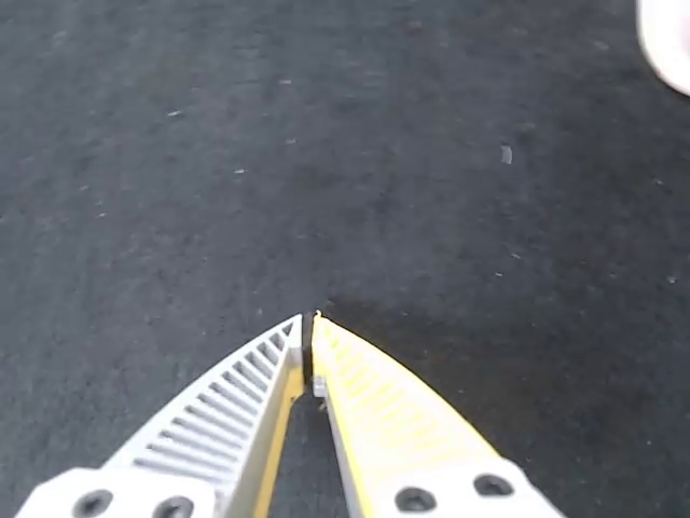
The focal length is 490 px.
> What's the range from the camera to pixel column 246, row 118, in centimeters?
Its depth is about 14.5 cm.
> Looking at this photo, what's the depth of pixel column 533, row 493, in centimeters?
The camera is 7.3 cm from pixel column 533, row 493.
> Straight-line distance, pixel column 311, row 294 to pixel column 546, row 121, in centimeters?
~8.6 cm
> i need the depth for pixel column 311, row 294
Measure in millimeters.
It's roughly 140 mm from the lens.
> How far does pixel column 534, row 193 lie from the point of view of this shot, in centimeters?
That's 14.4 cm.
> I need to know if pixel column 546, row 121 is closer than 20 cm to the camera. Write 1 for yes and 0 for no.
1
